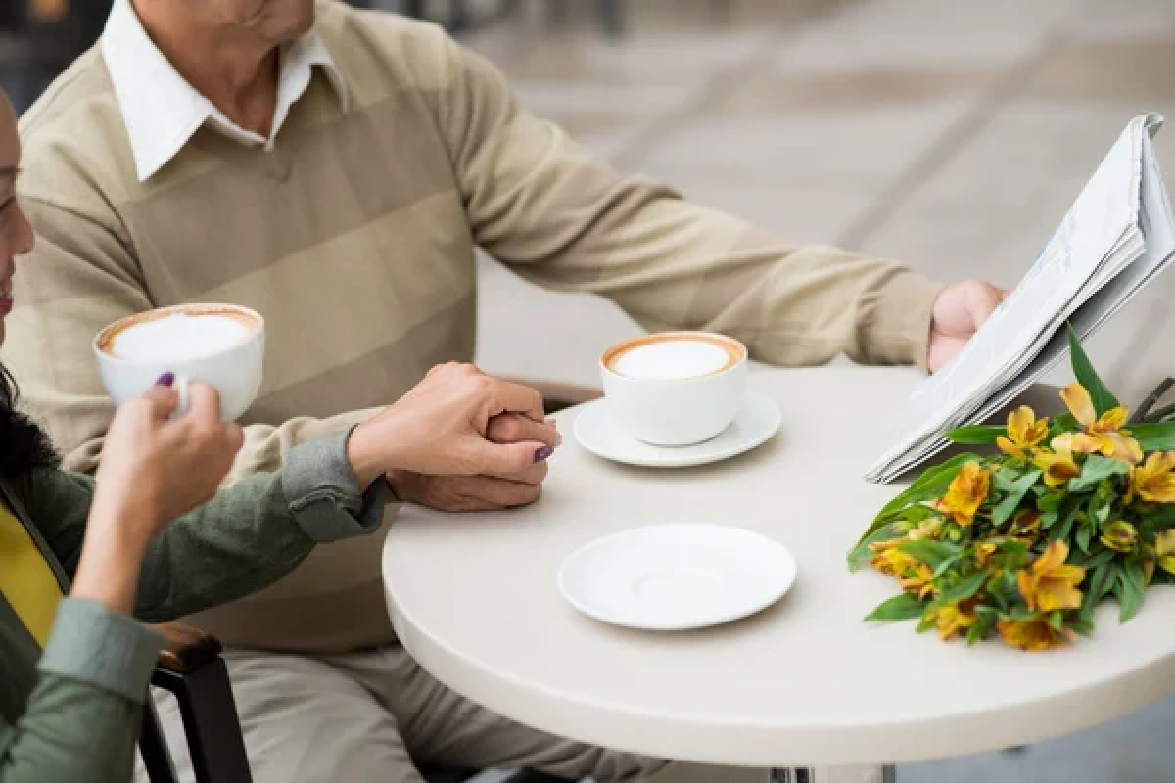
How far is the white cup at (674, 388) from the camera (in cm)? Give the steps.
Edge pixels: (602, 388), (746, 388)
Physical span: about 9.4 cm
Span in pixels = 746 - 602 = 144 px
Focal length: about 2990 px
Distance from the camera = focal length * physical span / span in pixels = 2990 * 9.4 / 144 = 195.2 cm
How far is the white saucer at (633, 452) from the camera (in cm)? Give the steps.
Edge pixels: (571, 432), (782, 423)
Physical span: about 14.2 cm
Span in pixels = sqrt((782 - 571)^2 + (432 - 423)^2) = 211 px
Distance from the camera = focal length * physical span / span in pixels = 2990 * 14.2 / 211 = 201.2 cm
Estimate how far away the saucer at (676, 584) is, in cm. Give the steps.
Edge pixels: (557, 587), (796, 566)
Physical span: about 14.5 cm
Span in pixels = sqrt((796 - 557)^2 + (587 - 566)^2) = 240 px
Distance from the camera = focal length * physical span / span in pixels = 2990 * 14.5 / 240 = 180.6 cm
